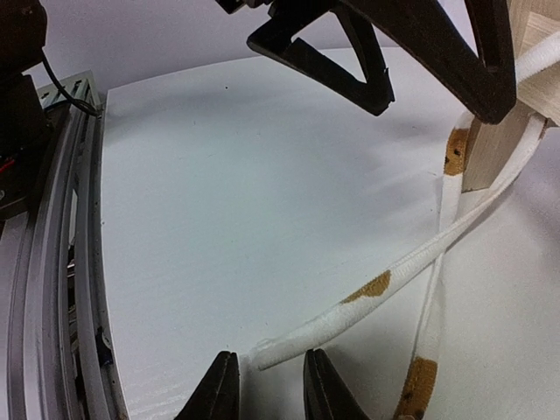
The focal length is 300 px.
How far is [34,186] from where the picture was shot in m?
0.17

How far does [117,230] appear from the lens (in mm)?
159

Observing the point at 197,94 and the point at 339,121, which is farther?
the point at 197,94

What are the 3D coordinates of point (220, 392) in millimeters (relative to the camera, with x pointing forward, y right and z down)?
(67, -14, 47)

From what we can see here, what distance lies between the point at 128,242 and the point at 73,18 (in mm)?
367

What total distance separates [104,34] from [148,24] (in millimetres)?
65

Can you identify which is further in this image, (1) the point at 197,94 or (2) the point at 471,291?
(1) the point at 197,94

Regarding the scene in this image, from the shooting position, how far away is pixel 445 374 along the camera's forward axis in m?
0.10

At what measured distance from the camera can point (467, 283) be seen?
0.13 meters

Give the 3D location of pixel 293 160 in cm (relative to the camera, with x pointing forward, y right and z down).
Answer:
(20.6, 1.4, -3.5)

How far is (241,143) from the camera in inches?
8.86

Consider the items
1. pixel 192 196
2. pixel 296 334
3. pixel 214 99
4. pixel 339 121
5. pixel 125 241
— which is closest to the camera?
pixel 296 334

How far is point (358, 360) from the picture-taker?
104 mm

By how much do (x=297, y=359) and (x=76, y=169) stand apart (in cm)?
24.0

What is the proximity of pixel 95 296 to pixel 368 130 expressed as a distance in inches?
9.20

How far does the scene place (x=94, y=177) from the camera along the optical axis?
8.76 inches

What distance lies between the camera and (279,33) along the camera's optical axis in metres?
0.13
